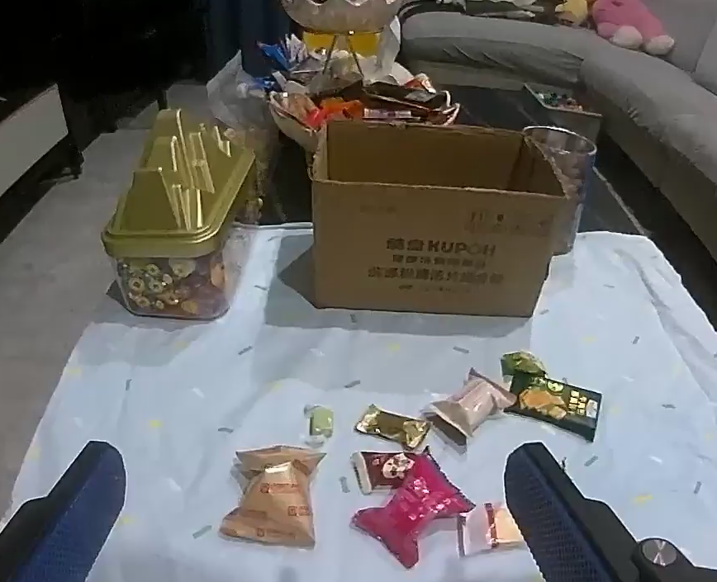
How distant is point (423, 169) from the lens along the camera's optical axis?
1.869 ft

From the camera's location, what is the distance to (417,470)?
0.35 m

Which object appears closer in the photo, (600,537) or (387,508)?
(600,537)

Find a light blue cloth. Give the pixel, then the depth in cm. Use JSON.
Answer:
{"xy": [187, 373], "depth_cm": 44.9}

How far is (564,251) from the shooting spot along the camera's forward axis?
62.0 cm

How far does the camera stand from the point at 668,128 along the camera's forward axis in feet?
4.06

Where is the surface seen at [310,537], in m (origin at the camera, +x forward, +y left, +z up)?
(0.323, 0.031, -0.172)

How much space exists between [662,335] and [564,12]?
7.416ft

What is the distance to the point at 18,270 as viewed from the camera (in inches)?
48.60

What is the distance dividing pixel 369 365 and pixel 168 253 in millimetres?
215

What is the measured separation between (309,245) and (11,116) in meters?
1.25

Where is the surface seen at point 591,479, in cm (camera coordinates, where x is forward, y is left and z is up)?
(37.1, -19.7, -15.4)

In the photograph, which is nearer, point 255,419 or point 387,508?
point 387,508

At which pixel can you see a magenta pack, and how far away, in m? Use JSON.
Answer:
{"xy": [412, 507], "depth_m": 0.325}

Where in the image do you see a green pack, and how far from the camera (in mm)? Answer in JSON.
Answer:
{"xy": [556, 401], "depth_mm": 424}

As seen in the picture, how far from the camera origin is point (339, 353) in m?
0.48

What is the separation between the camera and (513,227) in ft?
1.47

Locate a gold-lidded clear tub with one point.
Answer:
(175, 226)

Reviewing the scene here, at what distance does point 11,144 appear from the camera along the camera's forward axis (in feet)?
4.11

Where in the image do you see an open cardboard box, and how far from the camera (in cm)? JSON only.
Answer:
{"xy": [433, 234], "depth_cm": 45.8}

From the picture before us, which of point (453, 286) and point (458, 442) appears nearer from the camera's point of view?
point (458, 442)

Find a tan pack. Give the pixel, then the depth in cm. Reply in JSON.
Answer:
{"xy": [273, 494], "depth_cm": 32.6}

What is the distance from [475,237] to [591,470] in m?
0.23
